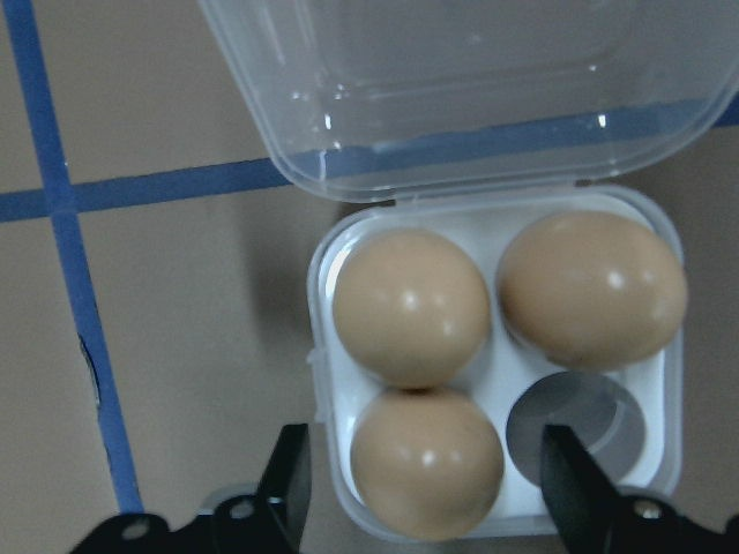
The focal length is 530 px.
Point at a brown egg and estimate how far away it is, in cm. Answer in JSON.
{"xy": [427, 453], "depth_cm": 13.6}
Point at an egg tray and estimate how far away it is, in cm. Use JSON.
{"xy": [483, 225], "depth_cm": 15.0}
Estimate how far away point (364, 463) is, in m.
0.144
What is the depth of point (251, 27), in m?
0.172
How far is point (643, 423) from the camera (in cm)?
16.0
